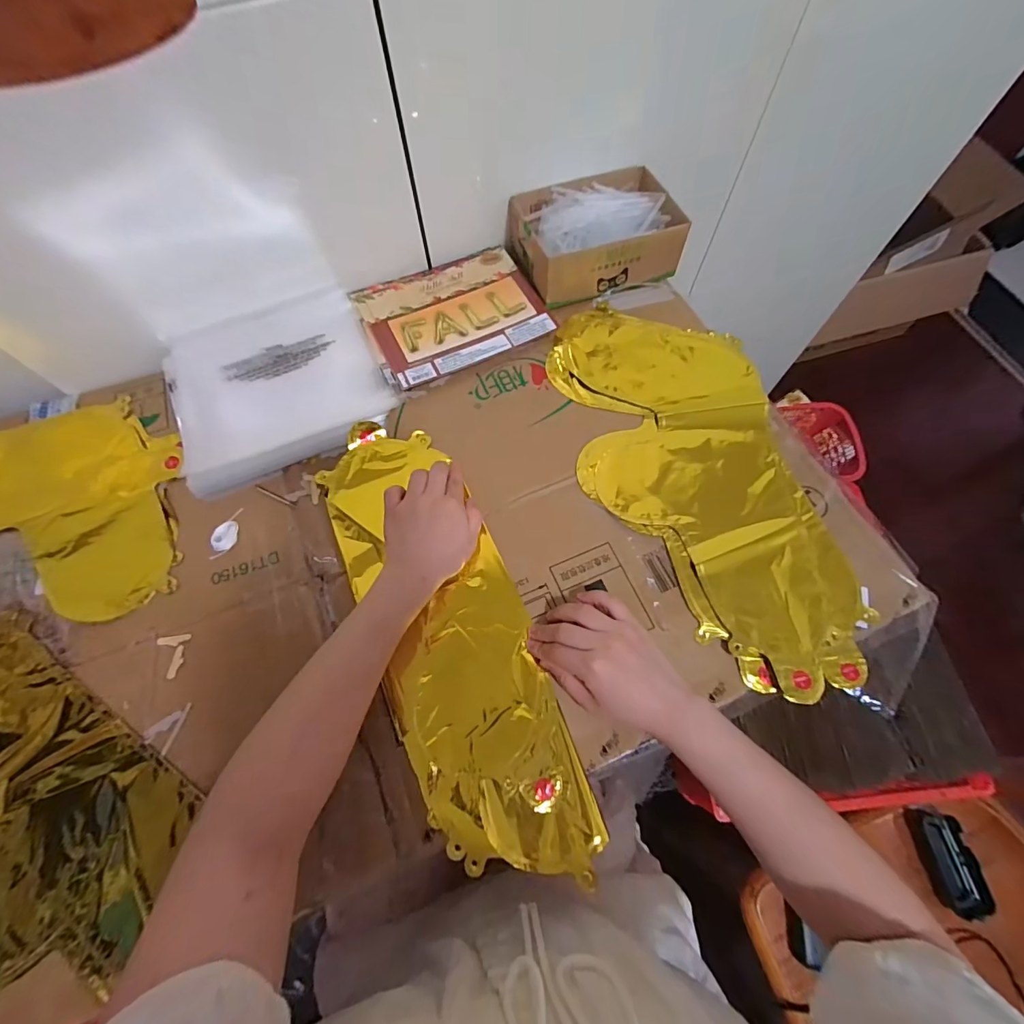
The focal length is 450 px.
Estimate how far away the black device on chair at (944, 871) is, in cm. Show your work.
Opposite edges: (924, 807), (975, 921)
Real span ≈ 16.8 cm
Apparent span = √((975 - 924)² + (921 - 807)²) = 125 px
Depth = focal length × real span / apparent span = 450 × 16.8 / 125 = 60.5 cm
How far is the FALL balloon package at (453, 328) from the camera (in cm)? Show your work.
Opposite edges: (374, 352), (532, 289)
Real span ≈ 21.0 cm
Apparent span = √((532 - 374)² + (352 - 289)²) = 170 px
Depth = focal length × real span / apparent span = 450 × 21.0 / 170 = 55.6 cm
